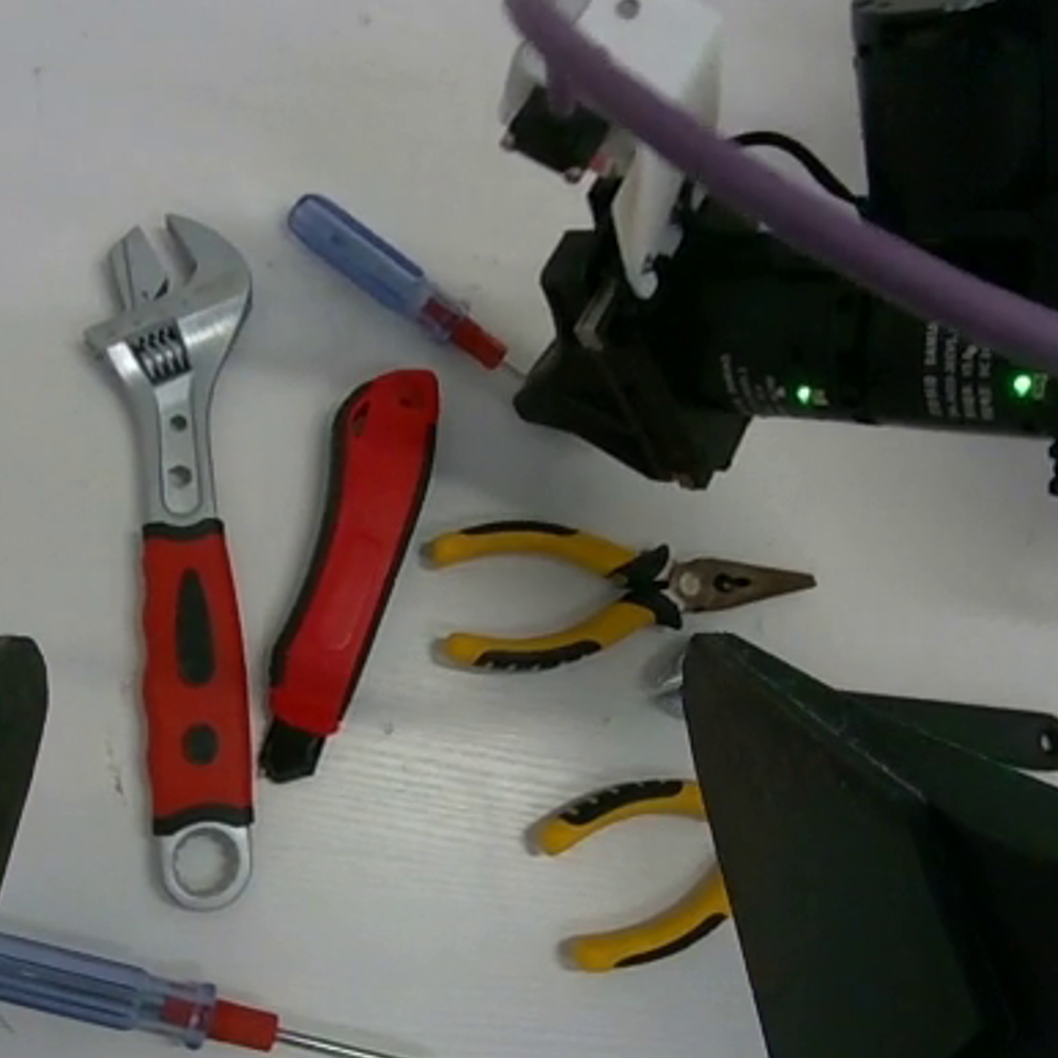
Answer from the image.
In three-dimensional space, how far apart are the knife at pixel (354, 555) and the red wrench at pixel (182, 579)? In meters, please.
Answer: about 0.061 meters
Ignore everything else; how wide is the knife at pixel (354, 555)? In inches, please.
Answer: about 1.2 inches
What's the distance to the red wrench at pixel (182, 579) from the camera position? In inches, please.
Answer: about 14.7 inches
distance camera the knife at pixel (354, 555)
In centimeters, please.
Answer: about 38.3 centimeters
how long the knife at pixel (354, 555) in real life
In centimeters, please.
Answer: about 15.6 centimeters
